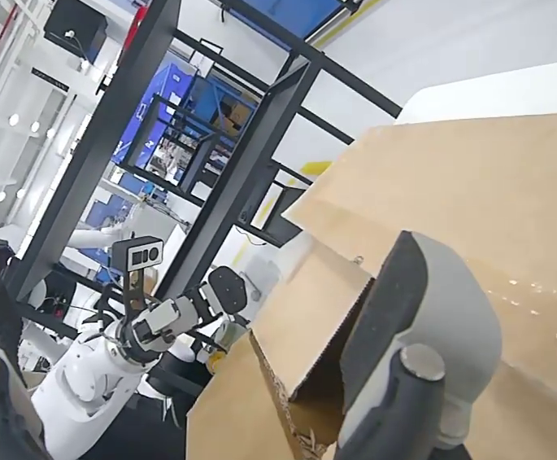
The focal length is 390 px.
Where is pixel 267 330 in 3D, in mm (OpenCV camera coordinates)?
(-14, 95, 366)

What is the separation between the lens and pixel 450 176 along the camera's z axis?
243 millimetres

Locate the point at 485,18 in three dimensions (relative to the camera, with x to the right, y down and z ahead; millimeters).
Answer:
(851, -867, 1734)

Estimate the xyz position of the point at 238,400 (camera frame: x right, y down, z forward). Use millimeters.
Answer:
(-37, 150, 344)

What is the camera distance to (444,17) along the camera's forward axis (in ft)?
6.664

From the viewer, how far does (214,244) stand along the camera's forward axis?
2.648 ft

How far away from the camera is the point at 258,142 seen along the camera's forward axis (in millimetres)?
911

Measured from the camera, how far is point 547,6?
1.441 metres

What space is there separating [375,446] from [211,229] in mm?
829

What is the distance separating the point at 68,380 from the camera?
475mm

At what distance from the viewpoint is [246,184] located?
806mm

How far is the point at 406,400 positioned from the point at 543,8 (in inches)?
72.17

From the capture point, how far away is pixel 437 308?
0.268 ft

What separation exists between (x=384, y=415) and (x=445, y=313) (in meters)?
0.024

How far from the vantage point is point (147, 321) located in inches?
17.51

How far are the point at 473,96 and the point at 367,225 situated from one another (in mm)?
390
